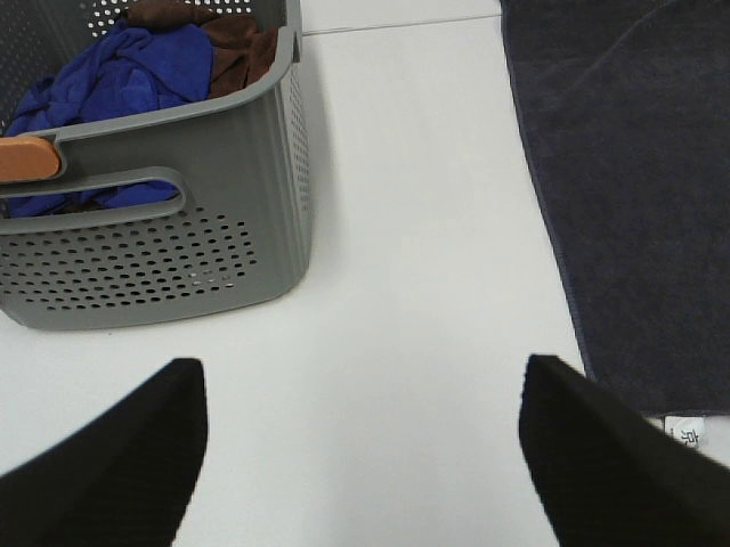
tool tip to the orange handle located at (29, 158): 238 mm
